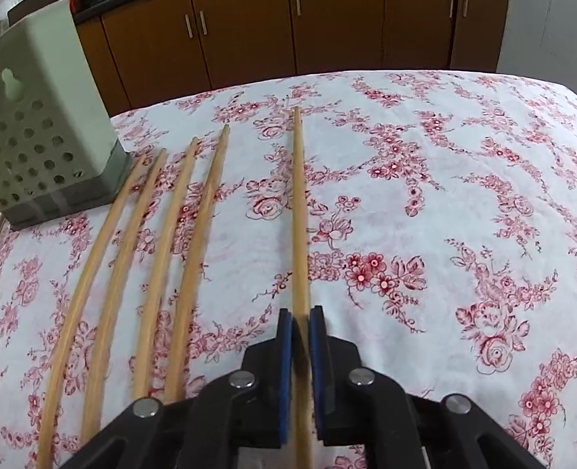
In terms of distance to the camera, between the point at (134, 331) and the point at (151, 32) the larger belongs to the point at (151, 32).
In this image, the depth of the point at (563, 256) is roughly 132 mm.
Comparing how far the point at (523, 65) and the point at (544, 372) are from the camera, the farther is the point at (523, 65).
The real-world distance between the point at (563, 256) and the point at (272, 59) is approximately 1319 mm.
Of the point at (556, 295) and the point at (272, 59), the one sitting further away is the point at (272, 59).
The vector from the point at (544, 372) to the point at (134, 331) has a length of 197 mm.
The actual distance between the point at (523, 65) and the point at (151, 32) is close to 1764 mm.
